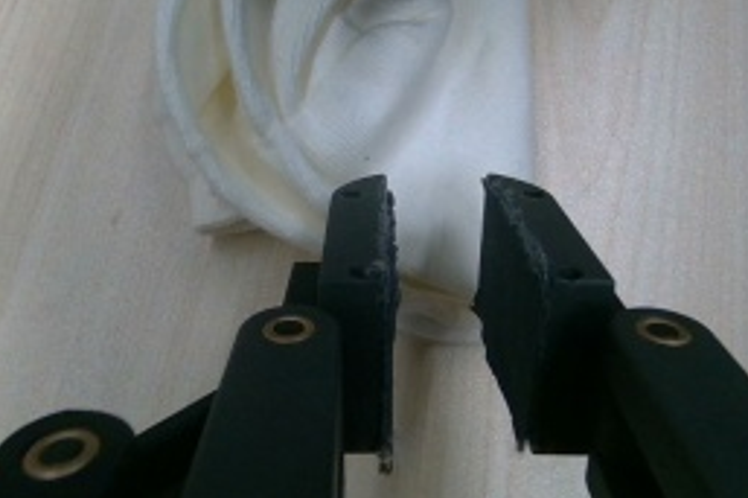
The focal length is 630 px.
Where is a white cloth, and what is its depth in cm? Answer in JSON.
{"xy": [341, 77], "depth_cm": 12.5}
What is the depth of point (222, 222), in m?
0.128
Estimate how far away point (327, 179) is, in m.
0.116
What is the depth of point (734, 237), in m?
0.143
